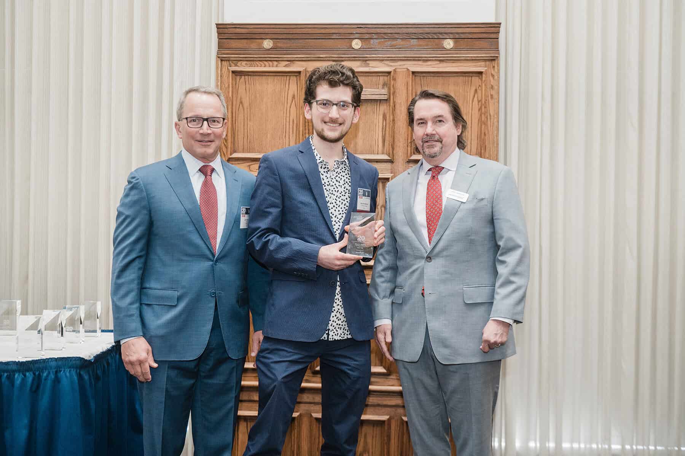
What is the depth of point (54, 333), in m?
2.369
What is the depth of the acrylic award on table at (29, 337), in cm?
224.8
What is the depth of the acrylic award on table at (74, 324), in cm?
245.1
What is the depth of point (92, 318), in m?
2.598
